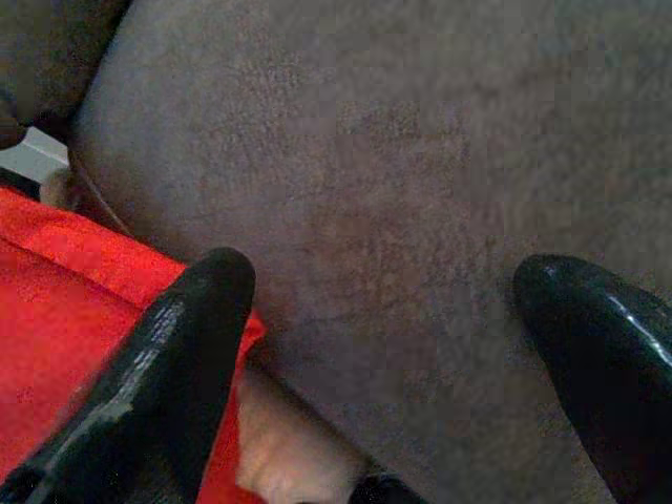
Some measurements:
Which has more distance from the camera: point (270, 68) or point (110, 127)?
Point (110, 127) is farther.
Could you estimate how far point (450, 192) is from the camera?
Looks like 110mm.
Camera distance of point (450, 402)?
About 105mm from the camera.
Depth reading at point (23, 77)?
Depth: 222mm.
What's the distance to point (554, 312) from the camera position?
87mm from the camera.
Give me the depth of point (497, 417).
The camera is 99mm from point (497, 417).
